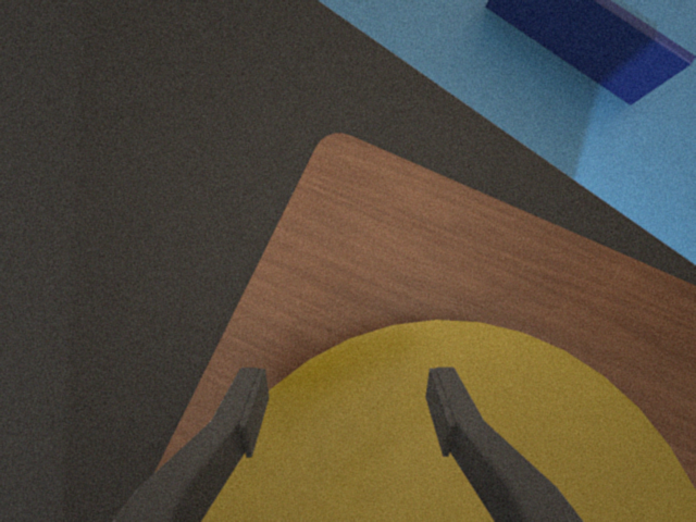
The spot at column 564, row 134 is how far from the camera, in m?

The camera is 1.169 metres from the spot at column 564, row 134.

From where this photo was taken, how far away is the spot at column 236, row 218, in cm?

I'd say 17.5 centimetres.

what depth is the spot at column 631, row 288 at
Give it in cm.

17.8 centimetres from the camera.

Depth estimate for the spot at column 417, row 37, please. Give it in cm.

Estimated at 120.2 centimetres.

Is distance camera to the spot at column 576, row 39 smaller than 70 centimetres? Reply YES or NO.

NO.

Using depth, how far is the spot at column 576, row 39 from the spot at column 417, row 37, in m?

Approximately 0.588 metres.

